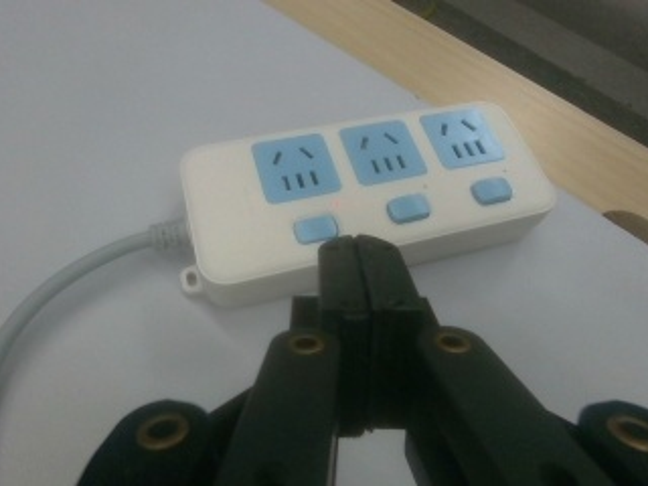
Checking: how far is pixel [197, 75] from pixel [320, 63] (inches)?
Around 3.0 inches.
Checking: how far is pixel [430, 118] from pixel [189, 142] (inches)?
Around 5.0 inches.
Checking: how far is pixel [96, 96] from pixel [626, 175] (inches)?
Around 13.1 inches.
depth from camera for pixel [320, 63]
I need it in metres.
0.278 metres or so.
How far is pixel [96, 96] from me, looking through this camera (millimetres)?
About 246 millimetres.
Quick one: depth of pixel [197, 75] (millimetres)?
Approximately 262 millimetres.
